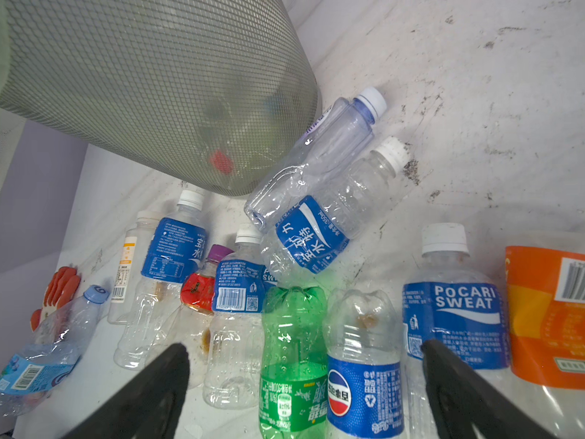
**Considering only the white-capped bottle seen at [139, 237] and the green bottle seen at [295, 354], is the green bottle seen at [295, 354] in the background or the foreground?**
the foreground

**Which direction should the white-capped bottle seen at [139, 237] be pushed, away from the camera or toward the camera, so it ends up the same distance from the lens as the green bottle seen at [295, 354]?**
toward the camera

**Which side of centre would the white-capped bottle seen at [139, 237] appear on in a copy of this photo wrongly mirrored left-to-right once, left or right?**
right

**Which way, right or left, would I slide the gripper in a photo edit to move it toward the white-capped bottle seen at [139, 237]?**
left

